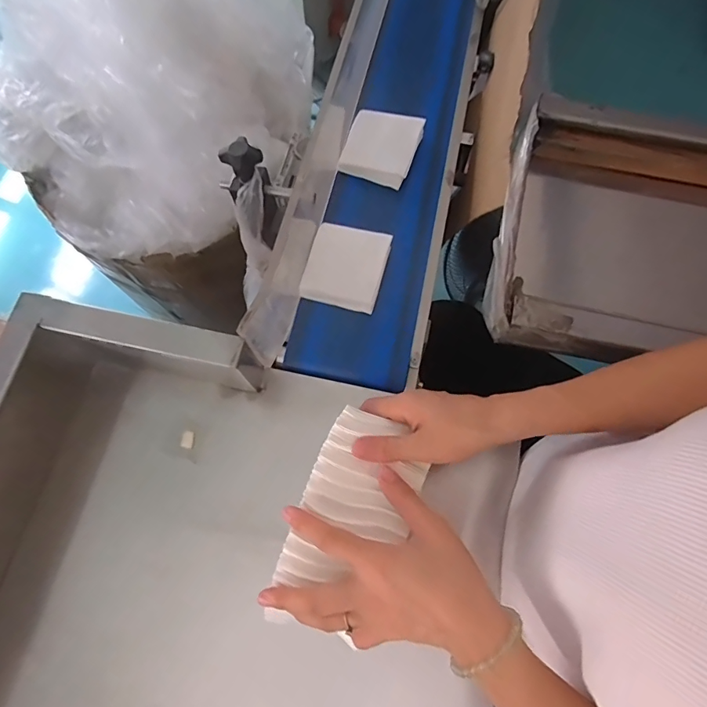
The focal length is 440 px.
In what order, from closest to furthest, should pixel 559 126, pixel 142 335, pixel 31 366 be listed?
pixel 142 335
pixel 31 366
pixel 559 126

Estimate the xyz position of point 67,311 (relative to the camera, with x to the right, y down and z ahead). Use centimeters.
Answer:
(-28.0, -4.1, 43.2)

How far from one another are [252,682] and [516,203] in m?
0.575

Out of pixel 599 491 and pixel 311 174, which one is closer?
pixel 599 491

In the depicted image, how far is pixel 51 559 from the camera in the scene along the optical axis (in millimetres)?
453

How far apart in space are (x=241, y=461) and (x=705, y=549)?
1.329 ft

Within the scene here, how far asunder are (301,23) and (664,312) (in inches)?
63.90

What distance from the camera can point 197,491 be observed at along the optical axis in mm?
480

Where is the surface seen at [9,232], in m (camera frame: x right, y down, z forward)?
(-1.268, -0.446, 1.621)

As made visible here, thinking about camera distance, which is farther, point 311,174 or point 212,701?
point 311,174

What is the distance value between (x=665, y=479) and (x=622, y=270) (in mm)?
700

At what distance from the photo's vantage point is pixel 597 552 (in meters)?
0.279

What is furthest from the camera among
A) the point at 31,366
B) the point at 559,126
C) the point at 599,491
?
the point at 559,126

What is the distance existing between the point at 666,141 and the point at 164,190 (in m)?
0.739

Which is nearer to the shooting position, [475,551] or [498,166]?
[475,551]

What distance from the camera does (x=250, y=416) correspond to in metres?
0.504

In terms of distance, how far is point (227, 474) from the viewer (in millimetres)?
485

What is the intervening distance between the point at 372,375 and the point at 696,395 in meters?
0.298

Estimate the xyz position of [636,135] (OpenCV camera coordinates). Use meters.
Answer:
(0.332, -0.256, 0.518)

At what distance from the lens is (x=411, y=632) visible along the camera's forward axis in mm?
319

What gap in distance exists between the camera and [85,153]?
2.462ft

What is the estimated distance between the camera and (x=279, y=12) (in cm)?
162.7

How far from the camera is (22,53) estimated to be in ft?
2.854
